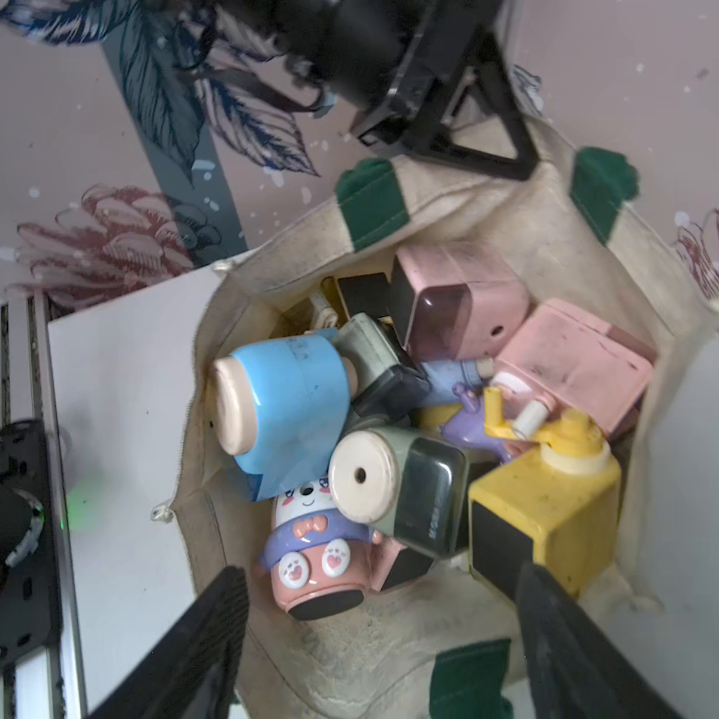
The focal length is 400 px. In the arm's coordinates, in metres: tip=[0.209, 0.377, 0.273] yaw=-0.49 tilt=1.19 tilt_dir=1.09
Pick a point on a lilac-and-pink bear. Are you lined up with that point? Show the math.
Lilac-and-pink bear: pixel (316, 547)
Spot straight below the gripper: (387, 674)
Error right in the picture ≈ -0.042 m
Error up in the picture ≈ 0.053 m
Picture right, in the arm's axes = (cos(yaw), sin(yaw)) = (cos(-0.49), sin(-0.49)) = (0.882, -0.471)
Picture up, in the arm's axes = (-sin(yaw), cos(yaw)) = (0.471, 0.882)
Move = error right × picture right + error up × picture up = -0.042 × (0.882, -0.471) + 0.053 × (0.471, 0.882) = (-0.012, 0.067) m
Goal = tip + move = (0.209, 0.377) + (-0.012, 0.067) = (0.197, 0.444) m
Length of the move = √((-0.012)² + 0.067²) = 0.068 m
Lined up (within 0.02 m)? 0.068 ≥ 0.02, so no
